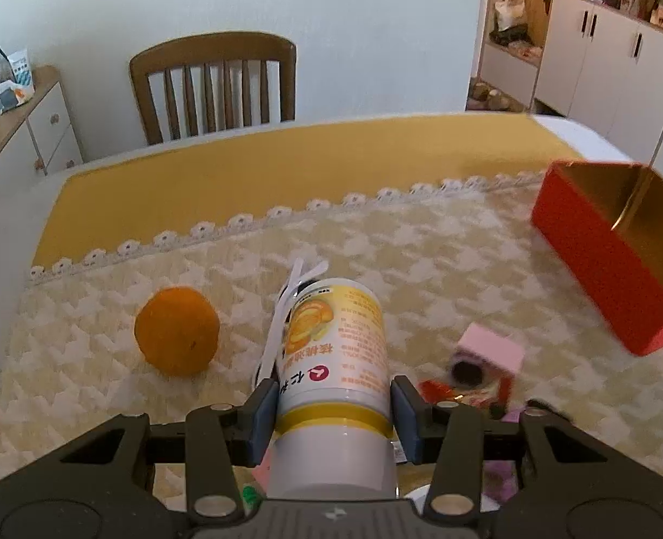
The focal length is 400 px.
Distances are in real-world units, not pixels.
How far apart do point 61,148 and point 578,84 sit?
2559mm

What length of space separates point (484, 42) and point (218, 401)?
3.232 m

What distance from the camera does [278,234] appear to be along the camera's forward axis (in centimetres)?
34.0

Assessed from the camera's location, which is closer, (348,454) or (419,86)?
(348,454)

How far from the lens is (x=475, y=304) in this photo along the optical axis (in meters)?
0.288

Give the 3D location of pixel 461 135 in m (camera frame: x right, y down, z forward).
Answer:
(0.168, -0.176, 0.489)

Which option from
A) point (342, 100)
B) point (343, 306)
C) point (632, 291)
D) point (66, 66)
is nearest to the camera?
point (343, 306)

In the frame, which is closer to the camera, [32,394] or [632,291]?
[32,394]

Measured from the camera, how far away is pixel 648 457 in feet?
0.618

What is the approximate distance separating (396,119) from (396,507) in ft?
1.700

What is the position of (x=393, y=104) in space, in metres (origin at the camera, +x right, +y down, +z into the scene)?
(0.205, -0.552, 1.261)

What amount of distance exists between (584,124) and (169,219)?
97.91 inches

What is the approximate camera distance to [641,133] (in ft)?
5.280

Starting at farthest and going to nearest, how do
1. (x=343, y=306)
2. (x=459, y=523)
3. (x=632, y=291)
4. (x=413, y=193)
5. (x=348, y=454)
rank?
(x=413, y=193), (x=632, y=291), (x=343, y=306), (x=348, y=454), (x=459, y=523)

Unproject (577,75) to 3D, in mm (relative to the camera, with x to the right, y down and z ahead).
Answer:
(1467, -1188, 1896)

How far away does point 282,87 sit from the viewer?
3.032 ft

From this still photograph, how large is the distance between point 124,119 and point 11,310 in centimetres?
90.8

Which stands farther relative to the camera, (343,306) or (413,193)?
(413,193)

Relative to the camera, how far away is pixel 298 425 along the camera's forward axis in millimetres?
123

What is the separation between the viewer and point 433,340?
10.44 inches

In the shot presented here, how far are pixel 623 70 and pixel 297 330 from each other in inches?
94.77

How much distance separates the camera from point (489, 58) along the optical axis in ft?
8.576

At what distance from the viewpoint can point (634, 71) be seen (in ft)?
4.934
